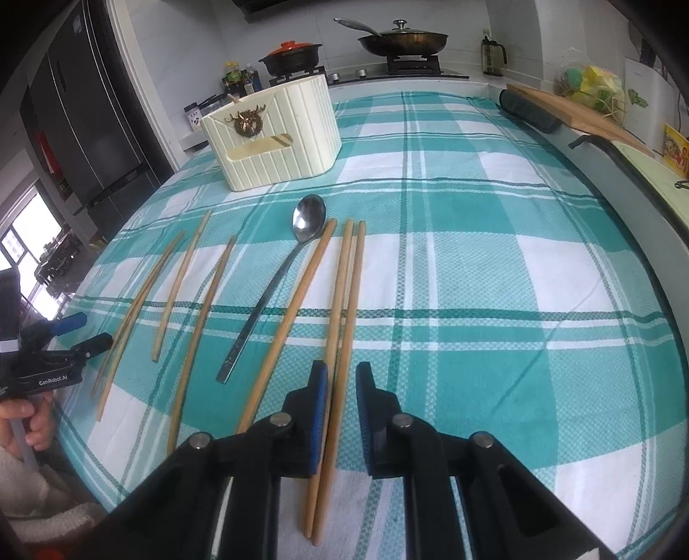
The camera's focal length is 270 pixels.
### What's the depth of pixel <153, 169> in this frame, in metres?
Roughly 0.740 m from the viewpoint.

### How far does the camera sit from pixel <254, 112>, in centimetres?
Close to 23.6 cm.

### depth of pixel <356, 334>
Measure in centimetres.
About 15.9 cm from the camera.

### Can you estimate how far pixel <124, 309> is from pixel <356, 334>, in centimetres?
About 27.3 cm.

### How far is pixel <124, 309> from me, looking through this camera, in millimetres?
Somewhere near 234 mm.

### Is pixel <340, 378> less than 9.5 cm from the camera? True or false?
False.

